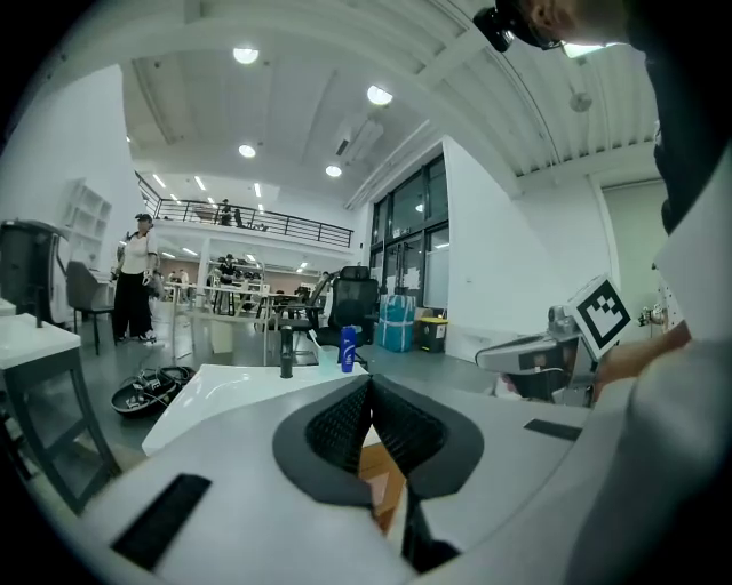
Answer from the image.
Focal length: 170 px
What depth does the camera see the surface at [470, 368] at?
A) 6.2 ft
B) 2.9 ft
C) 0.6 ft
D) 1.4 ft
A
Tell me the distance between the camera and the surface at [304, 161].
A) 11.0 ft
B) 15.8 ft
B
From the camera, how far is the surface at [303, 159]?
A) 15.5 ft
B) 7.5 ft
A
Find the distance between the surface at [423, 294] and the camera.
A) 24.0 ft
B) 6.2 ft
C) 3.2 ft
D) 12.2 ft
D
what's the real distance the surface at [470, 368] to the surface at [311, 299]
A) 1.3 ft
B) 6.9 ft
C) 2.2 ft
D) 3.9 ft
B
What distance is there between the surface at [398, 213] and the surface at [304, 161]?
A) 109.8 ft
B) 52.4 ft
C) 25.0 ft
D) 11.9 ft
D
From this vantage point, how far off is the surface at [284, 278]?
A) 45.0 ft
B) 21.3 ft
B
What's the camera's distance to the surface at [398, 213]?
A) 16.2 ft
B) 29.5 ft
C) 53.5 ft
A
